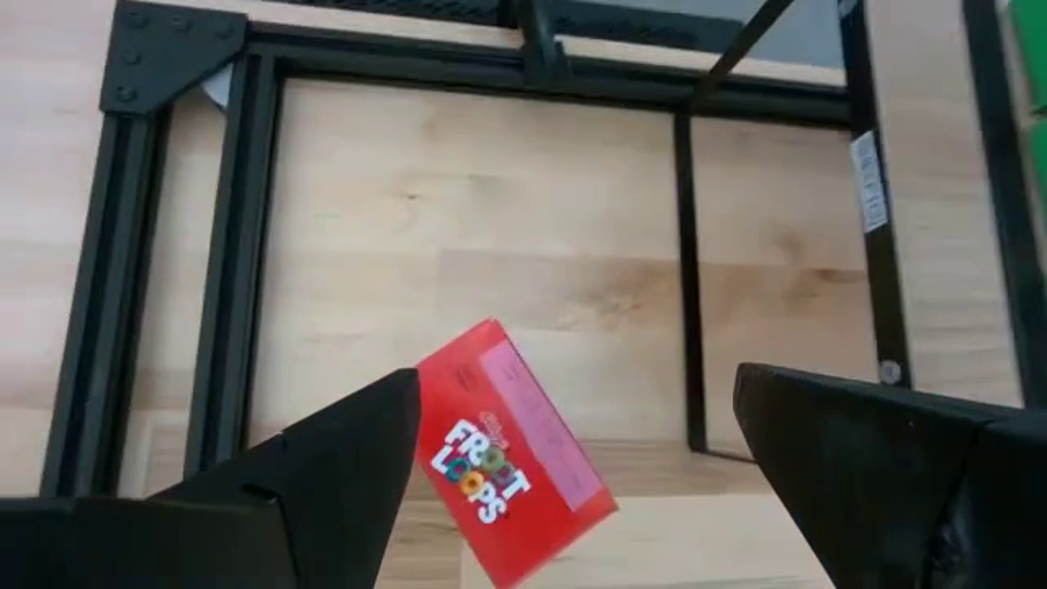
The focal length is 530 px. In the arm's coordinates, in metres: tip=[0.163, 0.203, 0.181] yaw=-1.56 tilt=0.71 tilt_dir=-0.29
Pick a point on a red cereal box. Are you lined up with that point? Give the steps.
Red cereal box: pixel (507, 467)
Where the gripper would land if it went straight down: (517, 419)
Offset right in the image ≈ -0.002 m
Offset up in the image ≈ -0.014 m
Image right, in the arm's axes = (cos(yaw), sin(yaw)) = (cos(-1.56), sin(-1.56)) = (0.011, -1.000)
Image up, in the arm's axes = (-sin(yaw), cos(yaw)) = (1.000, 0.011)
Move = offset right * image right + offset up * image up = -0.002 * (0.011, -1.000) + (-0.014) * (1.000, 0.011) = (-0.014, 0.002) m
Target = tip + move = (0.163, 0.203) + (-0.014, 0.002) = (0.149, 0.205) m
Length of the move = sqrt((-0.014)^2 + 0.002^2) = 0.014 m
Lined up (within 0.02 m)? 0.014 < 0.02, so yes
